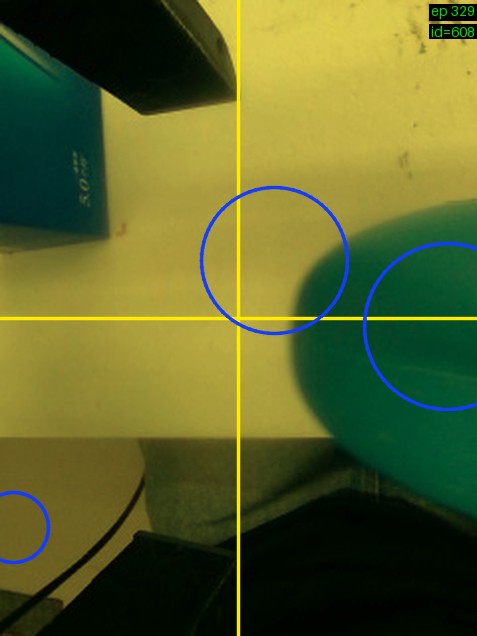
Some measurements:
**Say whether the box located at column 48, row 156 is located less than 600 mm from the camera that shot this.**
Yes.

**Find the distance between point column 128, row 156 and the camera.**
Approx. 289 mm.

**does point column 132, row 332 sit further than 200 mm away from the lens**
Yes.

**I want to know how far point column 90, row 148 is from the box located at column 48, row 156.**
Approx. 44 mm.

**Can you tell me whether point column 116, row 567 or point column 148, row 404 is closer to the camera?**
Point column 116, row 567.

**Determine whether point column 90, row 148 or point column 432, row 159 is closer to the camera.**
Point column 432, row 159.

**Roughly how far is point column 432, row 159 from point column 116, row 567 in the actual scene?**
Approx. 247 mm.

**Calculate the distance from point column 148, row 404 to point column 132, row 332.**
Approx. 50 mm.

